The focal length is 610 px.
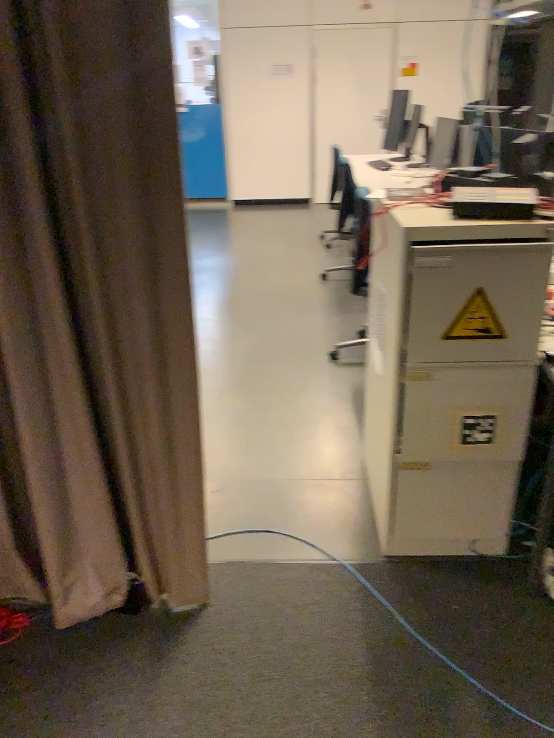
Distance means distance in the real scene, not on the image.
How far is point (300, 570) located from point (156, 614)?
0.48m

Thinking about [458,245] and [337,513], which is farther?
[337,513]

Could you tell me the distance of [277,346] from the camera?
3785mm

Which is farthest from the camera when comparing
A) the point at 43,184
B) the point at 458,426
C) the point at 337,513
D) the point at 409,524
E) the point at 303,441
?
the point at 303,441

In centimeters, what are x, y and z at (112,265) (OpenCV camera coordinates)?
(-39, -23, 145)

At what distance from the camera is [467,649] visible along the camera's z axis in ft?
5.66

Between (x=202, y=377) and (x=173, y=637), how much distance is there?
1756 millimetres

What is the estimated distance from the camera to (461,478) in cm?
194

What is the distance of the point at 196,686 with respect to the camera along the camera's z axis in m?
1.64

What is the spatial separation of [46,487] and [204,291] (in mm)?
3302

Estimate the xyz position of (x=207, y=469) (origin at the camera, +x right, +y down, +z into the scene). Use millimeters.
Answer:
(-285, 456, 2564)

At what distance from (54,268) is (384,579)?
1.38 meters

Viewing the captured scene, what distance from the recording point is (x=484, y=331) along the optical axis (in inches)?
66.7

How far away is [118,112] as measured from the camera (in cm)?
131

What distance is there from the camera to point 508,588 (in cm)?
194

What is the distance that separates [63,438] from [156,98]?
890mm

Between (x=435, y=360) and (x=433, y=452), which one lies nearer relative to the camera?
(x=435, y=360)

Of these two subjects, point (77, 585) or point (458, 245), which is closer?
point (458, 245)

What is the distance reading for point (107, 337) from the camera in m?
1.55

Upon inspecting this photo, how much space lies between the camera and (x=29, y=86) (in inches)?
52.4

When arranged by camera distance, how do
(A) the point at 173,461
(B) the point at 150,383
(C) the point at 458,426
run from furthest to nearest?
(C) the point at 458,426
(A) the point at 173,461
(B) the point at 150,383

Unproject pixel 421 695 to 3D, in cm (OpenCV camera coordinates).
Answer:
(38, 87, 160)

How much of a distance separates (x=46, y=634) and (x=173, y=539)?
0.46m
